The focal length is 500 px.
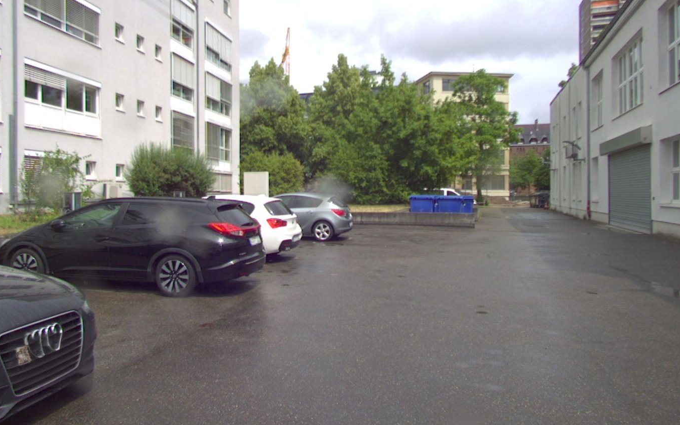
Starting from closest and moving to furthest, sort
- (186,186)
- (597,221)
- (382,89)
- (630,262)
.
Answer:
(630,262) < (186,186) < (597,221) < (382,89)

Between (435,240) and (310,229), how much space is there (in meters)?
4.11

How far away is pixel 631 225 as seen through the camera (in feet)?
70.4

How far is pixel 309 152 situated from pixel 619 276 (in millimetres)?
39381

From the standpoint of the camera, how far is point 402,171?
30307 millimetres

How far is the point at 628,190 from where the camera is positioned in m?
22.1

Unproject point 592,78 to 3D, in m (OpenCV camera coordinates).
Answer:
(13.60, -7.09, 28.34)

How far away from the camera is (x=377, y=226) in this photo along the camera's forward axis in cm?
2047

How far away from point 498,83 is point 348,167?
33903mm

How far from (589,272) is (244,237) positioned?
6.52m

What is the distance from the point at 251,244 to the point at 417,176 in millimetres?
22893

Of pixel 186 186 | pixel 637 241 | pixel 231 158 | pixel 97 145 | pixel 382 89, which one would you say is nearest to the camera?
pixel 637 241

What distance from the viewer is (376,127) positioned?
2864cm

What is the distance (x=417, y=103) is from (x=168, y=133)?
1416 cm

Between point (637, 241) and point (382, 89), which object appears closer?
point (637, 241)

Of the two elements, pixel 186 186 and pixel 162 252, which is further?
pixel 186 186

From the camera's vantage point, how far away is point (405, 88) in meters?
31.5

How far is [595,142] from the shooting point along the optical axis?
27.7m

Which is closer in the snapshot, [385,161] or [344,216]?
[344,216]

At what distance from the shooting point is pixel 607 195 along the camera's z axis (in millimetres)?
25375

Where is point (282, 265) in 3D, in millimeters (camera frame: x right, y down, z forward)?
(-1212, 1081, 10471)

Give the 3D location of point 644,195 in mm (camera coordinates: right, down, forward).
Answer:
(11256, -623, 19838)

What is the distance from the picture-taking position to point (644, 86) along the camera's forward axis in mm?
20721
